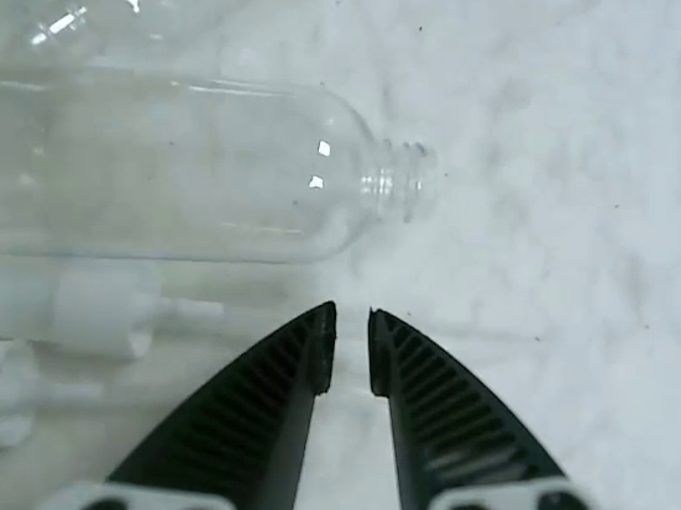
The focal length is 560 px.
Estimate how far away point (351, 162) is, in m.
0.157
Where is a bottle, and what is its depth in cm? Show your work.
Pixel: (101, 163)
Opposite edges: (199, 259), (205, 81)
Size in pixels = sqrt((205 - 199)^2 + (259 - 81)^2) = 178 px
Real size ≈ 4.9 cm
Distance = focal length * real size / size in pixels = 560 * 4.9 / 178 = 15.4 cm
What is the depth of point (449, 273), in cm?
15.7
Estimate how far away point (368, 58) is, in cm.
16.3
